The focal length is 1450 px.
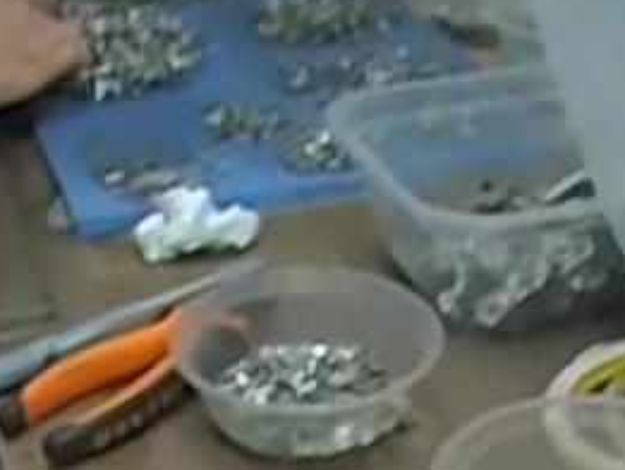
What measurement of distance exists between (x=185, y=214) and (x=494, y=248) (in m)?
0.172

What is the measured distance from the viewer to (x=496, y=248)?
0.682m

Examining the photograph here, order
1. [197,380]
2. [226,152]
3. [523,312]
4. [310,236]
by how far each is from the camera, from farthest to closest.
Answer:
1. [226,152]
2. [310,236]
3. [523,312]
4. [197,380]

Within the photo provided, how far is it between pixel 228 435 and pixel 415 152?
317 millimetres

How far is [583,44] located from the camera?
638mm

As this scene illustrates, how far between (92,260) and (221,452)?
200mm

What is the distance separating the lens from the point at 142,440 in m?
0.619

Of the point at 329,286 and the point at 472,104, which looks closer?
the point at 329,286

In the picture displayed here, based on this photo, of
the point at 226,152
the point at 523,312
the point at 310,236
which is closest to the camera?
the point at 523,312

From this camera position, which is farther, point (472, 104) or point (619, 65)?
point (472, 104)

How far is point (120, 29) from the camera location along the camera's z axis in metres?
1.036

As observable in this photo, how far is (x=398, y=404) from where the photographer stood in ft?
1.987

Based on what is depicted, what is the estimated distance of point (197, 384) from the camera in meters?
0.623

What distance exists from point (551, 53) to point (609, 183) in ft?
0.207

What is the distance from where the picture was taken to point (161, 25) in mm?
1007

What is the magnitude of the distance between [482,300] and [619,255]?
67mm

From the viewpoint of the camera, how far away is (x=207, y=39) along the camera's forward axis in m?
1.022

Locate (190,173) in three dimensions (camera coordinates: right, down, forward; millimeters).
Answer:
(-69, -34, 821)

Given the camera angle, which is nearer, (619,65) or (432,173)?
(619,65)

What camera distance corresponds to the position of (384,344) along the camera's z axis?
2.100 feet

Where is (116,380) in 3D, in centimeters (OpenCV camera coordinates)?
(-8.8, 6.5, 64.5)

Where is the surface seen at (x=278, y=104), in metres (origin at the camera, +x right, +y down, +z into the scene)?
(-0.021, -0.082, 0.918)

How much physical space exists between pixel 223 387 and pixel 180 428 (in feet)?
0.085
